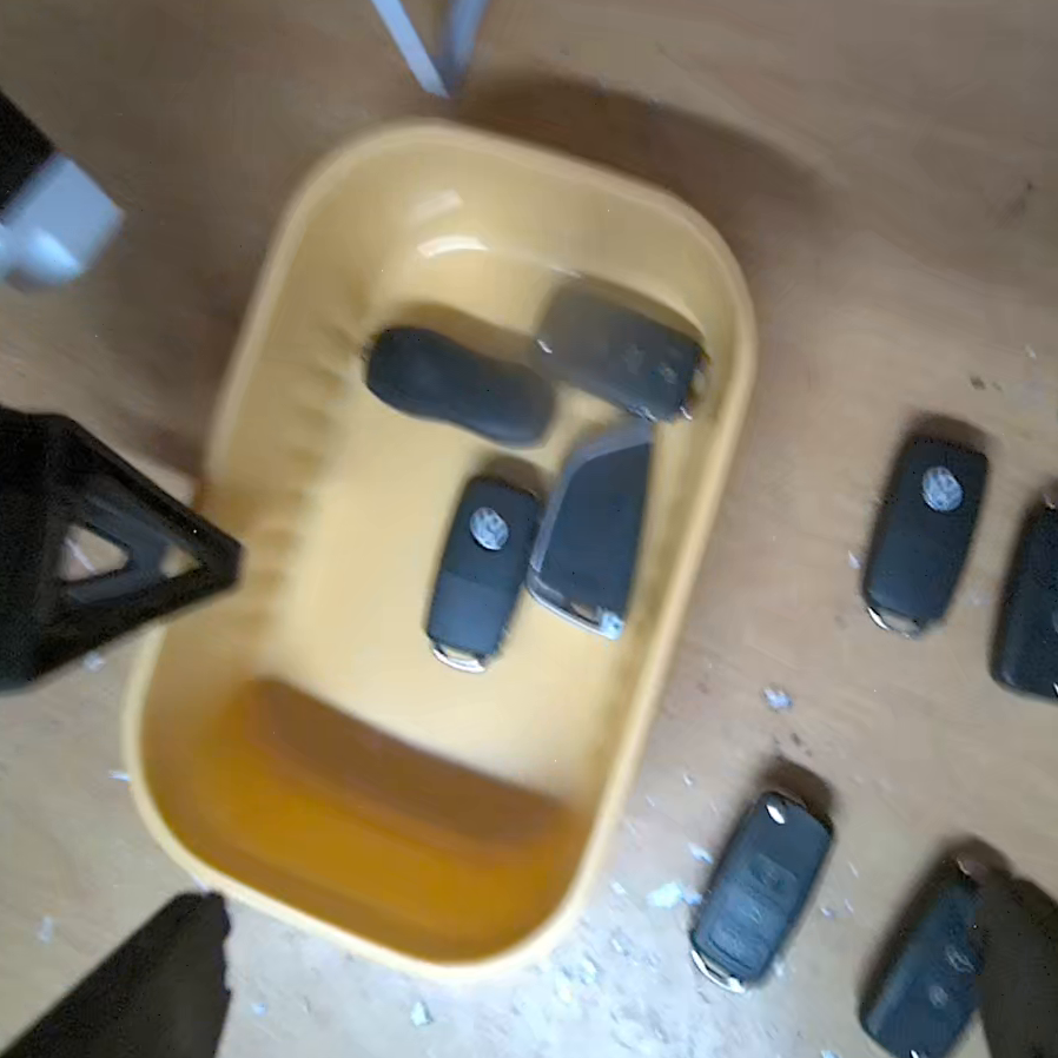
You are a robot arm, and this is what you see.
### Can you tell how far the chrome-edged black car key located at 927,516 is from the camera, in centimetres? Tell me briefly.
Estimated at 28.9 cm.

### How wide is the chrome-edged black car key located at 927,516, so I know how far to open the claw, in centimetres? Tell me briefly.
Around 3.4 cm across.

